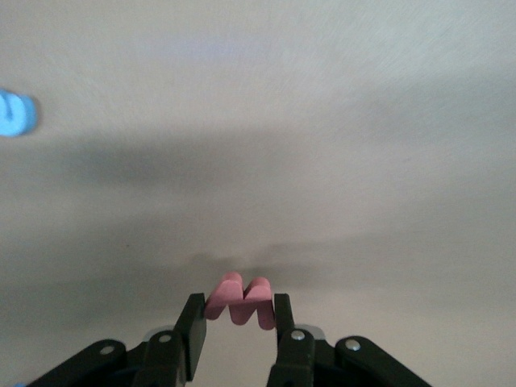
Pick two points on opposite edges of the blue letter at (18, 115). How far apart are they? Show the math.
Real span ≈ 2.2 cm
Edge pixels: (18, 94), (18, 135)
Span in the image = 135 − 94 = 41 px
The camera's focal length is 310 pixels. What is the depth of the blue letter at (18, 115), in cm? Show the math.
Depth = focal length × real span / span in the image = 310 × 2.2 / 41 = 16.6 cm
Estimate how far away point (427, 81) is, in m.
0.17
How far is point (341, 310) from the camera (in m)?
0.21
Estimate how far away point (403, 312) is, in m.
0.20
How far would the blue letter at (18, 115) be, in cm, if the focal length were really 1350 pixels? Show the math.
Depth = focal length × real span / span in the image = 1350 × 2.2 / 41 = 72.4 cm
